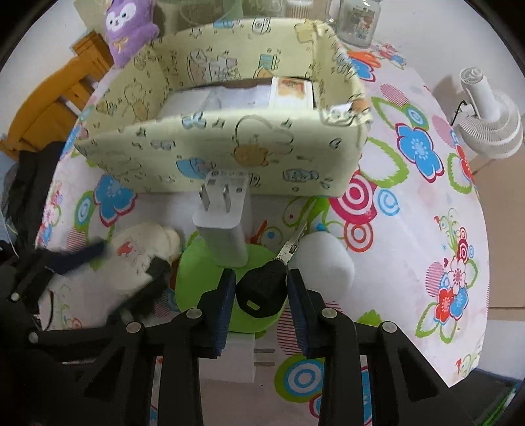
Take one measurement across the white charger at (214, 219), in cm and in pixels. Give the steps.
Real size ≈ 2.7 cm
Endpoints: (192, 219), (241, 219)
Apparent size = 241 - 192 = 49 px
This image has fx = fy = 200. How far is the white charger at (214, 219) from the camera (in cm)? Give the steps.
Distance = focal length · real size / apparent size = 200 · 2.7 / 49 = 11.0 cm
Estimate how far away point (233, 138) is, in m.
0.093
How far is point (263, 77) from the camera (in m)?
0.185
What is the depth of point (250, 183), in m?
0.146
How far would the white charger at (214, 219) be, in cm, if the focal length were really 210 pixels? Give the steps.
Distance = focal length · real size / apparent size = 210 · 2.7 / 49 = 11.6 cm
